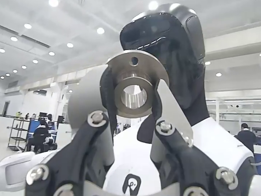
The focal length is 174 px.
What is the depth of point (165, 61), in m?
0.339
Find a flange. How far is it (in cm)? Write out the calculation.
Position in the image: (135, 72)
Endpoints: (131, 50), (147, 114)
Apparent size = sqrt((147 - 131)**2 + (114 - 50)**2) = 66 px
Real size ~ 5.4 cm
Distance from the camera = focal length * real size / apparent size = 174 * 5.4 / 66 = 14.2 cm
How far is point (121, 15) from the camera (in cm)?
628.4
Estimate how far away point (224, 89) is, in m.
8.021
